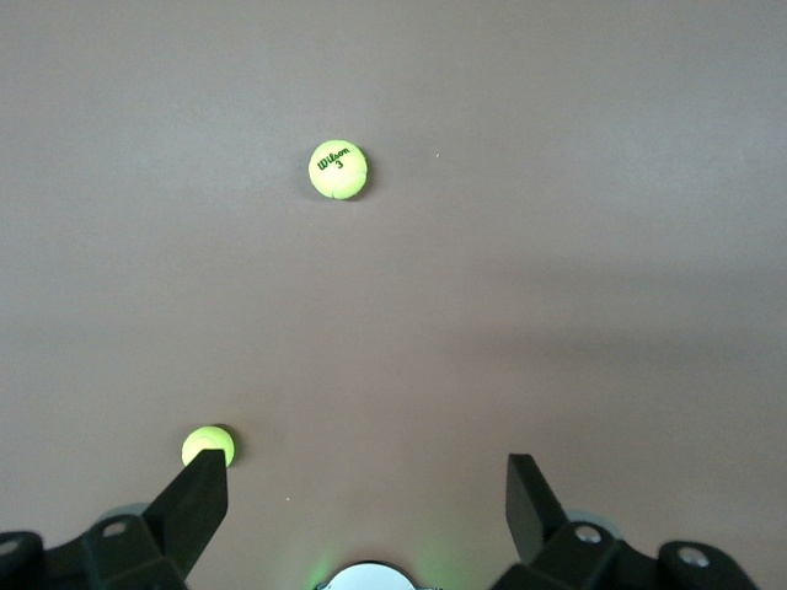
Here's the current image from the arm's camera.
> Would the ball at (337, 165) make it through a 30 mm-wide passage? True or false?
False.
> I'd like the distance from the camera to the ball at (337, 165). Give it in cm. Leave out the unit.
54.8
